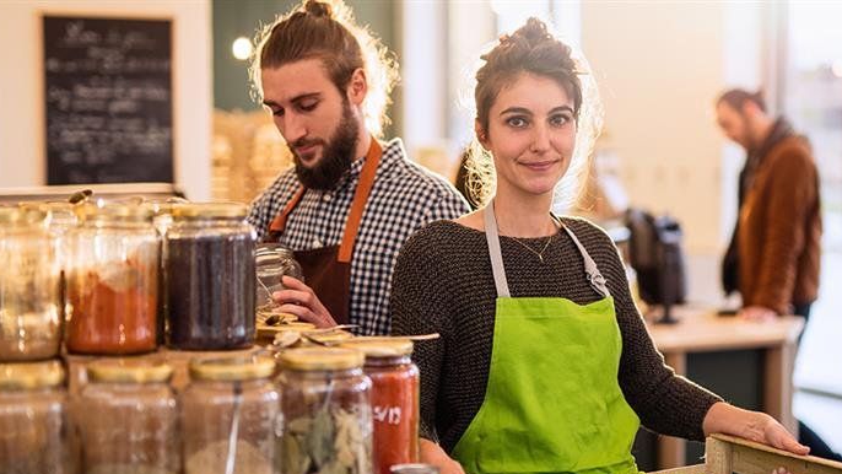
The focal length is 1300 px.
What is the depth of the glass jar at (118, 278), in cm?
164.3
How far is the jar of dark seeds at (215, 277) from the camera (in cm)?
167.0
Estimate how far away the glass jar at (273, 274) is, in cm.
265.6
